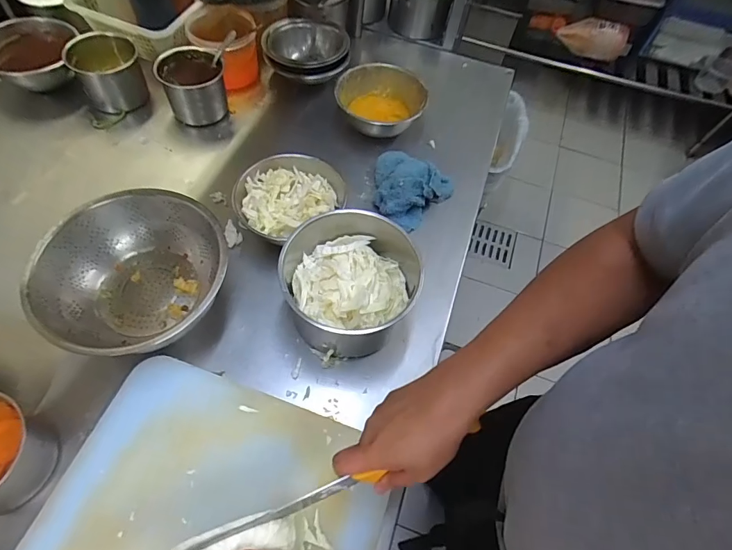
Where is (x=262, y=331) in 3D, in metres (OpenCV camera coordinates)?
(-0.147, 0.080, 0.572)

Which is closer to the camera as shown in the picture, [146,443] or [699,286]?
[699,286]

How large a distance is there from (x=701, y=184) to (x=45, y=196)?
87.0 cm

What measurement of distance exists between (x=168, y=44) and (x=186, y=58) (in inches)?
3.21

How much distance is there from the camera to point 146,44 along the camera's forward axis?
0.819 metres

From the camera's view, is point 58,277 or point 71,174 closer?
point 58,277

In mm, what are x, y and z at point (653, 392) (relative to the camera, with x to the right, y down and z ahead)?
(166, 68, 244)

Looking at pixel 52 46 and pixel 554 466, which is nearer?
pixel 554 466

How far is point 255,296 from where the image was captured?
1.968 ft

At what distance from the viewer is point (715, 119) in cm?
198.6

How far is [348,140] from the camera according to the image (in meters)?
0.817

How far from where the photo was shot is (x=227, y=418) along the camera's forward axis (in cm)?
48.3

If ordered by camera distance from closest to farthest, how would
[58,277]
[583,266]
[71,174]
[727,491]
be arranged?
[727,491], [583,266], [58,277], [71,174]

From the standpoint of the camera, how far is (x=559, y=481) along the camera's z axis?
290 millimetres

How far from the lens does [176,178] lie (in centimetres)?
72.0

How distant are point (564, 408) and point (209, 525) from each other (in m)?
0.377

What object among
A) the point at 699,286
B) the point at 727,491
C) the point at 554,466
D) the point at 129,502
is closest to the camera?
the point at 727,491

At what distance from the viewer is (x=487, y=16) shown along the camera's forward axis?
6.971 feet

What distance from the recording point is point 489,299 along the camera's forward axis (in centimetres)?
168.0

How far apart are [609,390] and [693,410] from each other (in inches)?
2.74

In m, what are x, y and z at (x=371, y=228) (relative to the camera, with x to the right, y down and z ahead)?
(0.007, -0.067, 0.594)

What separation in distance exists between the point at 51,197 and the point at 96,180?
0.251ft

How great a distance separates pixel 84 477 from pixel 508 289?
1.548 m
